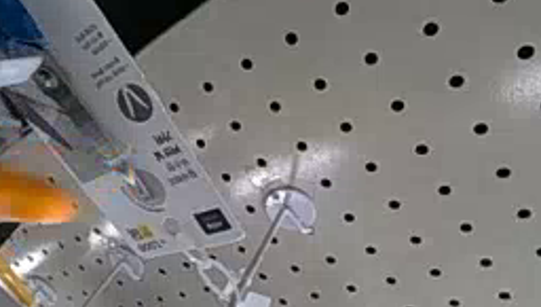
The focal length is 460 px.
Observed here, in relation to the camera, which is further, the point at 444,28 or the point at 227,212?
the point at 444,28

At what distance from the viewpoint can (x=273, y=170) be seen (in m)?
0.290

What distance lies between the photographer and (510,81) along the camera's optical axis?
0.229 m

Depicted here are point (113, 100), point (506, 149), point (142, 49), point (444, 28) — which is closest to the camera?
point (113, 100)

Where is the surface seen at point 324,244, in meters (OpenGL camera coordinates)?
(0.035, -0.061, -0.313)

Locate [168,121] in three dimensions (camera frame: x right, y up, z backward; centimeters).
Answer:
(-4.2, 1.3, -18.2)

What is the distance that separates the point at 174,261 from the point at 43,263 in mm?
160

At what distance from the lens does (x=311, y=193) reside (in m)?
0.293

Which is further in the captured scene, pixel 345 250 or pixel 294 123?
pixel 345 250

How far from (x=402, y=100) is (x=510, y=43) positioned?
5.1 cm

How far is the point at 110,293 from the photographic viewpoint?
0.420 metres

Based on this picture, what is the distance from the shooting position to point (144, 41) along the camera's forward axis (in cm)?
27.4

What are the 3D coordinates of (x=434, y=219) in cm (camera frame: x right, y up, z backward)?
(9.4, -3.8, -28.0)

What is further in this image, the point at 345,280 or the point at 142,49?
the point at 345,280

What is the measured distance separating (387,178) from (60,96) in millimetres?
183

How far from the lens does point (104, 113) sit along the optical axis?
7.44 inches

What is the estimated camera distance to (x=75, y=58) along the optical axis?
0.588 ft

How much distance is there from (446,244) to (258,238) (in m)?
0.119

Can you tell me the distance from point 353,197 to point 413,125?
5.9cm

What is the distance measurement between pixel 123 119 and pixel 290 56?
3.96 inches

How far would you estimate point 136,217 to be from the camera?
22.0 cm

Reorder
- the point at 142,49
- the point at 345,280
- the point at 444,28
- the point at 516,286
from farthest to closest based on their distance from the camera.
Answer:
the point at 345,280 > the point at 516,286 > the point at 142,49 > the point at 444,28

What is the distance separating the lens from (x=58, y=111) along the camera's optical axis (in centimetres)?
19.3
